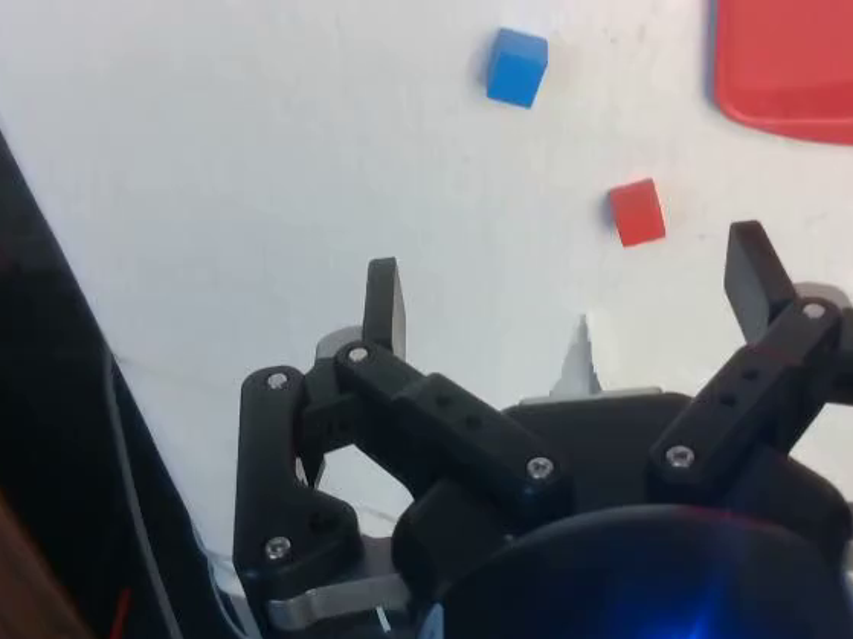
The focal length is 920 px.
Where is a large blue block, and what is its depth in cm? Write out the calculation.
Position in the image: (516, 64)
Opposite edges: (508, 103), (525, 33)
Size in pixels = √((525 - 508)² + (103 - 33)²) = 72 px
Actual size ≈ 4.0 cm
Depth = focal length · actual size / size in pixels = 920 · 4.0 / 72 = 51.1 cm
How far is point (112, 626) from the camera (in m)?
1.224
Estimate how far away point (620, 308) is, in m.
0.686
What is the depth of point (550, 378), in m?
0.738
